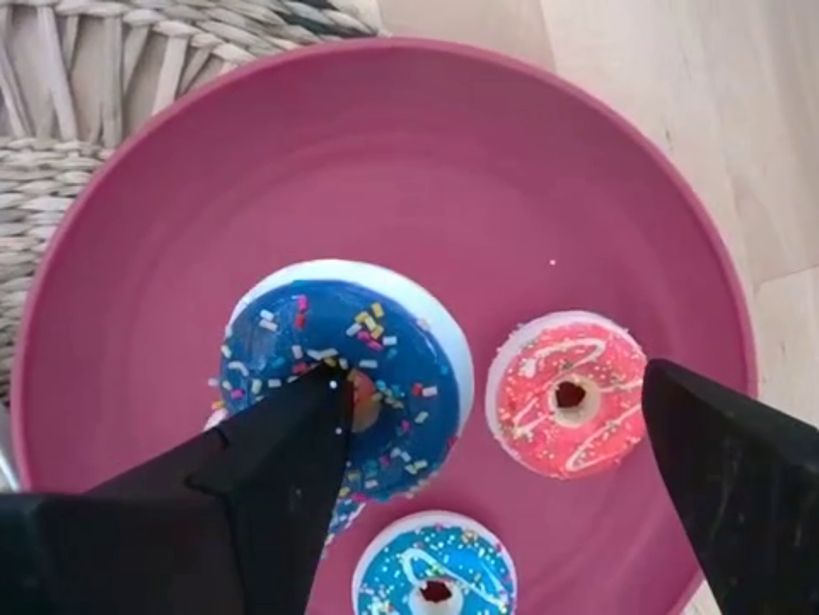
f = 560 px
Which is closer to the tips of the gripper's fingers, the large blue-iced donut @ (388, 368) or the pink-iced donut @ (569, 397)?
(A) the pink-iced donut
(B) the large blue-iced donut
B
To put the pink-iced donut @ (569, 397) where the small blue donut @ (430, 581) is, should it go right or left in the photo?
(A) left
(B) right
A
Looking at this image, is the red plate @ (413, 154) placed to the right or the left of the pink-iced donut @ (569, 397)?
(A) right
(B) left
B
